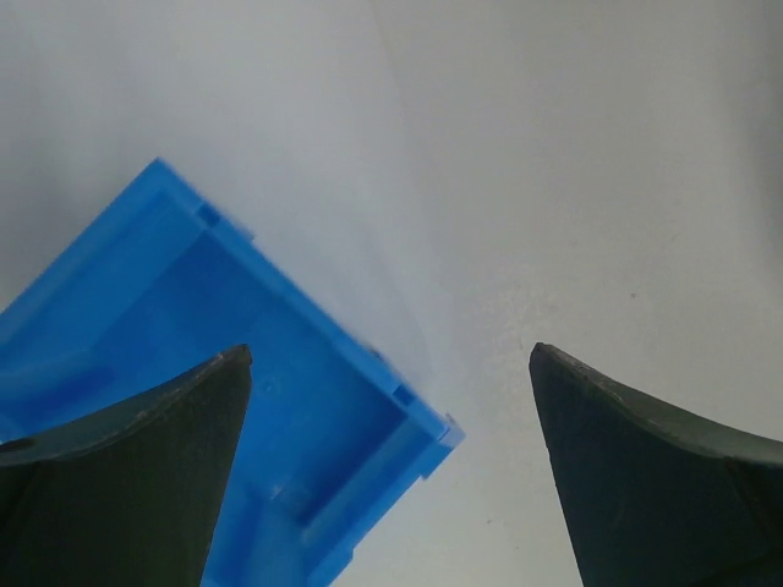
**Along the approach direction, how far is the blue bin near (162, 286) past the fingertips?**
Something like 13.5 centimeters.

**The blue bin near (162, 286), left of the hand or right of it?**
Easy: left.

